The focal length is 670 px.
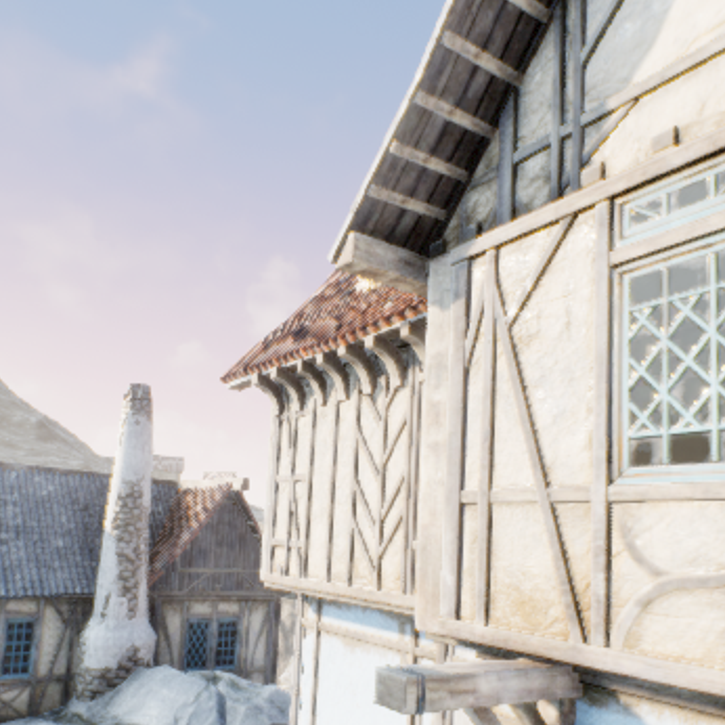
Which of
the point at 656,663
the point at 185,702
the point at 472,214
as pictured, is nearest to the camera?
the point at 656,663

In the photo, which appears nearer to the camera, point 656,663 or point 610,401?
point 656,663

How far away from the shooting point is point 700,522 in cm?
369

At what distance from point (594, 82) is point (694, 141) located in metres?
1.26

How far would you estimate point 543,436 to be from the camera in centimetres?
459

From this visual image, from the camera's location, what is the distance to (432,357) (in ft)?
18.4

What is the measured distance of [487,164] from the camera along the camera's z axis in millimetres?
5926

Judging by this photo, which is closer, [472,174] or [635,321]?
[635,321]

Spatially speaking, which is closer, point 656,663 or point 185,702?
point 656,663

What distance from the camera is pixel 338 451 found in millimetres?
8397

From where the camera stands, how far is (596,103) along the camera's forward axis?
17.0 feet

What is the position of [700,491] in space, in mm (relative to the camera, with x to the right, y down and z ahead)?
(1758, 710, 3702)

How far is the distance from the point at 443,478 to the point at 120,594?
461 inches

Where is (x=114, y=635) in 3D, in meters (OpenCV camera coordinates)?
(-5.57, 6.14, 13.78)

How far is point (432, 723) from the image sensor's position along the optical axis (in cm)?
699

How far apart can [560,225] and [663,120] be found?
0.81m

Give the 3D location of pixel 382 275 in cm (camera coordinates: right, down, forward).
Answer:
(14, -70, 599)

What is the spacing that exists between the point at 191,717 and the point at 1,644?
483cm

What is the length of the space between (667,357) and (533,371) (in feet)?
2.99

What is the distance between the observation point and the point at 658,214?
434cm

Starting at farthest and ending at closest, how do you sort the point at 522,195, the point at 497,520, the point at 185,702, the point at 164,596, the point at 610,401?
the point at 164,596 → the point at 185,702 → the point at 522,195 → the point at 497,520 → the point at 610,401

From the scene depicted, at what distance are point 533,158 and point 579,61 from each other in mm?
657

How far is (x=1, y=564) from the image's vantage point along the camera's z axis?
44.9ft
